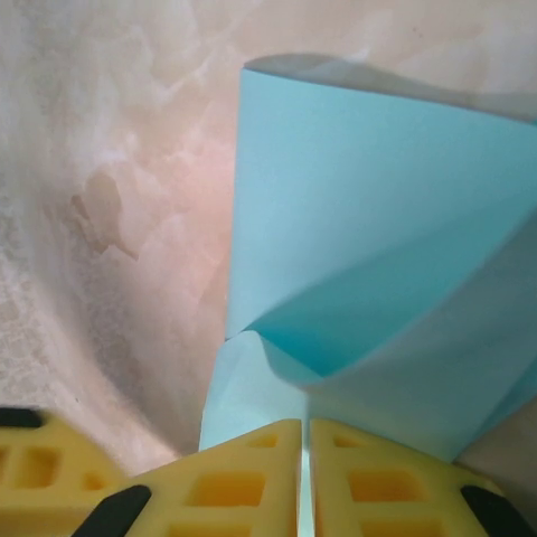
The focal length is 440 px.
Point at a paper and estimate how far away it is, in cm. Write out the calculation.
Pixel: (423, 245)
Edge pixels: (432, 103), (432, 453)
Apparent span = 453 - 103 = 350 px
True span ≈ 5.5 cm
Distance = focal length · true span / apparent span = 440 · 5.5 / 350 = 6.9 cm
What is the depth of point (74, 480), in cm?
10.9
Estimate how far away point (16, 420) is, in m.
0.120
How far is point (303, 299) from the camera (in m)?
0.085
